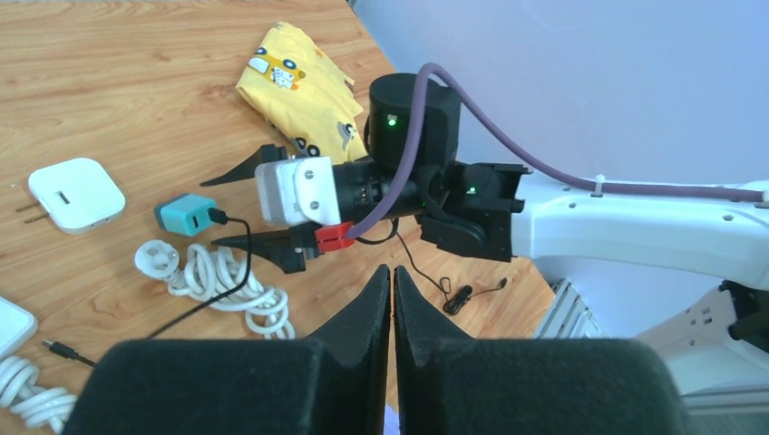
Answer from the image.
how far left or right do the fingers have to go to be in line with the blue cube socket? 19.2 centimetres left
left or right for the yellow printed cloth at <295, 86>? left
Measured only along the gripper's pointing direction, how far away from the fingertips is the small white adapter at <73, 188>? 16.4 centimetres
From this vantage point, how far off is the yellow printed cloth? 52.8 centimetres
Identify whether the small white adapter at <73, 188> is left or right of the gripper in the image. left
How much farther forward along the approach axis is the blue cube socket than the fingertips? 14.5 centimetres
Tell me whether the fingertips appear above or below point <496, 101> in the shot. below
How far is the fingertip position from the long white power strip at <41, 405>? 30.3 centimetres
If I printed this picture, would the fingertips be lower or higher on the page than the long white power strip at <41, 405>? higher
